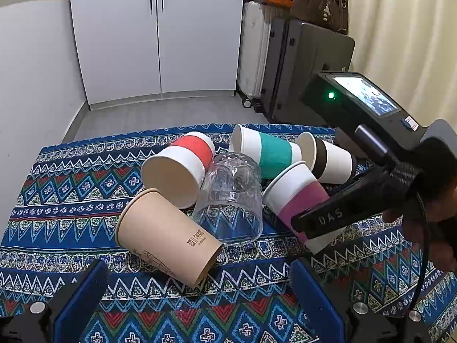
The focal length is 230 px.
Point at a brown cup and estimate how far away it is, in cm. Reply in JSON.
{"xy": [152, 228], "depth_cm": 19.1}
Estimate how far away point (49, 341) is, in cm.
5.1
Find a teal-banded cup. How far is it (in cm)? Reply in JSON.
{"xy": [273, 152], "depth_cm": 27.2}
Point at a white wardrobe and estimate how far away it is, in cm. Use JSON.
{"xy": [156, 23], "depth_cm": 97.5}
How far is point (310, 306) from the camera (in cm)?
8.6
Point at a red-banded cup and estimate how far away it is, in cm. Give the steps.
Pixel: (176, 170)
Edges: (157, 153), (203, 177)
Size in pixels = √((203 − 157)² + (177 − 153)²) = 52 px
True size ≈ 5.6 cm
Depth = focal length × true size ÷ size in pixels = 230 × 5.6 ÷ 52 = 24.8 cm
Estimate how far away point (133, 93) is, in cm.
130.2
